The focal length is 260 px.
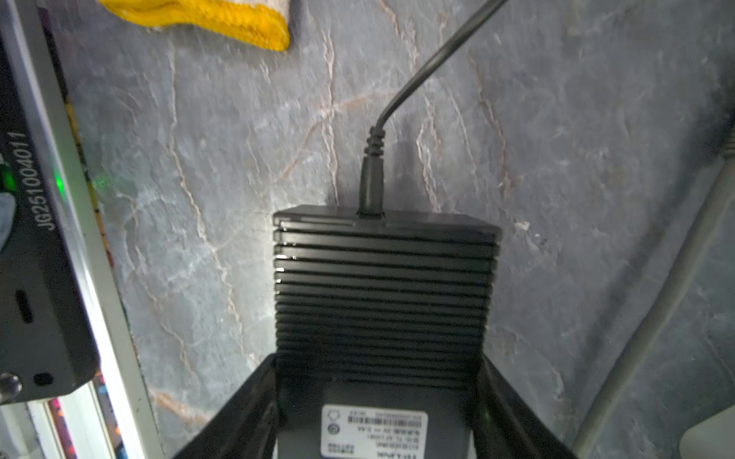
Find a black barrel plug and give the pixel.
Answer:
(370, 183)

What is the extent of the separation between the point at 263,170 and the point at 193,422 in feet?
0.420

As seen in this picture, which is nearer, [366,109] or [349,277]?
[349,277]

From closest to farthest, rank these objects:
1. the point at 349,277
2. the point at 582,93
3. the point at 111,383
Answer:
1. the point at 349,277
2. the point at 582,93
3. the point at 111,383

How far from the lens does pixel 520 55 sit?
104 mm

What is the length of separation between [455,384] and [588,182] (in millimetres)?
94

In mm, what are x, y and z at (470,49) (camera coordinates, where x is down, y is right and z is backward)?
(-65, 40, -105)

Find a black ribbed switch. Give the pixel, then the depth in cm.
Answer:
[384, 286], 7.5 cm

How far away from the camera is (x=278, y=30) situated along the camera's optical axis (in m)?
0.100

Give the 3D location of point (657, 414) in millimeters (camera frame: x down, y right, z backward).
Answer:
(82, 129, -116)

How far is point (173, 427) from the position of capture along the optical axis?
0.441 ft

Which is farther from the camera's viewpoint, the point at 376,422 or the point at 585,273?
the point at 585,273

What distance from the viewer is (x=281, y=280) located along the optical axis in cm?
7.7

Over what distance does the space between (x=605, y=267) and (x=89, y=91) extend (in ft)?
0.795

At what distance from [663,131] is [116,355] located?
265 mm

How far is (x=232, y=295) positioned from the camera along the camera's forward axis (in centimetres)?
12.4

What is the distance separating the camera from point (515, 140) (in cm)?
10.8

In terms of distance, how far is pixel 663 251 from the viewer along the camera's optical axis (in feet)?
0.356

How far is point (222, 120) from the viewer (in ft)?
0.379
